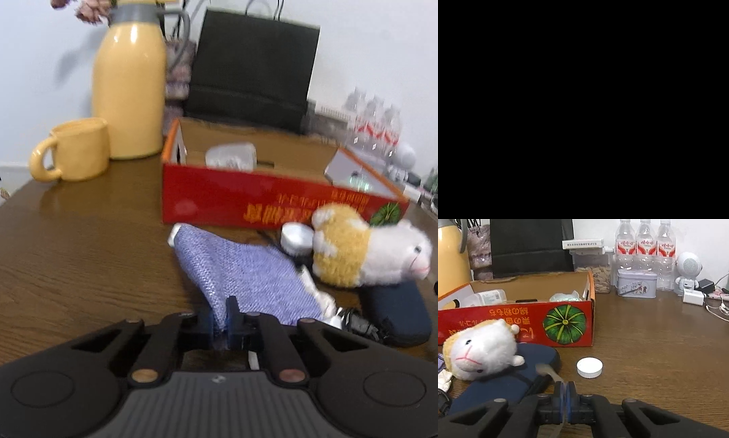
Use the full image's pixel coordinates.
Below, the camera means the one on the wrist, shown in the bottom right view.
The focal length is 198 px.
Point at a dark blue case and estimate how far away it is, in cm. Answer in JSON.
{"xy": [503, 388], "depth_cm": 17.2}
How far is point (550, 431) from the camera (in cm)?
16.2
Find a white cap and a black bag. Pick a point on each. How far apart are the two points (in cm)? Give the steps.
White cap: at (589, 368), depth ≈ 22.8 cm
Black bag: at (531, 232), depth ≈ 50.8 cm
Gap in the image plane ≈ 36.2 cm
Depth gap = 50.8 - 22.8 = 28.0 cm
Straight-line distance = sqrt(gap in the image plane^2 + depth gap^2) = sqrt(36.2^2 + 28.0^2) = 45.8 cm
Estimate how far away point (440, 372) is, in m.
0.221
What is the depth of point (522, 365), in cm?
20.1
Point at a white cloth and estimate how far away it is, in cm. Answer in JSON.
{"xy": [442, 382], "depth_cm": 20.7}
